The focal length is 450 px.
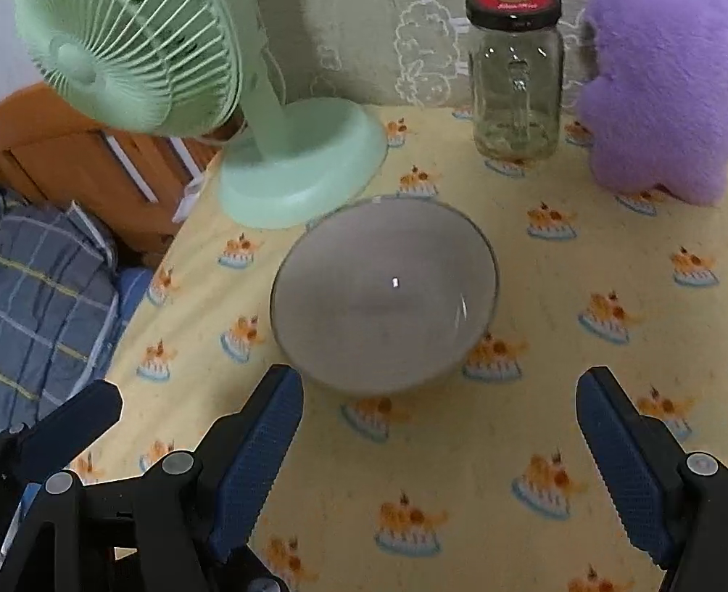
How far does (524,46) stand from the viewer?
25.7cm

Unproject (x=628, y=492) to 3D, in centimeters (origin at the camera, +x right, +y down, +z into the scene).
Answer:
(5.2, 4.3, 7.5)

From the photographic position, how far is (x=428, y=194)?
353 mm

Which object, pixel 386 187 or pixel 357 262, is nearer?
pixel 357 262

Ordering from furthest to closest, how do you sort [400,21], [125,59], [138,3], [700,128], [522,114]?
[400,21] → [522,114] → [700,128] → [125,59] → [138,3]

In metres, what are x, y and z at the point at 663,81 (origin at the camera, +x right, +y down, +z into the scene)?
(0.200, -0.145, 0.227)

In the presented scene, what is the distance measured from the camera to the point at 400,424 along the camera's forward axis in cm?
26.5

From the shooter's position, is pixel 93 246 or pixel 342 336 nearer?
pixel 342 336

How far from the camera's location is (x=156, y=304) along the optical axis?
0.365 m

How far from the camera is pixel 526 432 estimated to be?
24.2cm

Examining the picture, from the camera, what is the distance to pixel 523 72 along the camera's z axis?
0.883 ft

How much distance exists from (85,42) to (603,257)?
1.208 feet

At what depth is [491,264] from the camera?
0.227 meters

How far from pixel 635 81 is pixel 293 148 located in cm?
29.7

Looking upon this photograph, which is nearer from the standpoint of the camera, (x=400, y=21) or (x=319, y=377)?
(x=319, y=377)

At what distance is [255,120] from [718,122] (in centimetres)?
37.4

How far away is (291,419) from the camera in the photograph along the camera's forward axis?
11.1 cm

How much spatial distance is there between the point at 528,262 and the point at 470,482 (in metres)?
0.156

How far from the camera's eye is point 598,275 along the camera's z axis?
10.97 inches

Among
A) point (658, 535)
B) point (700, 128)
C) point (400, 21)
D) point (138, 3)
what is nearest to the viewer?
point (658, 535)

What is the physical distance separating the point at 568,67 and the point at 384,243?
0.830 feet

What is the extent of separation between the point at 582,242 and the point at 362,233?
0.160 m

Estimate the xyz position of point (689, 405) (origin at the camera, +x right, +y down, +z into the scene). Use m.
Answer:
(0.194, 0.073, 0.215)
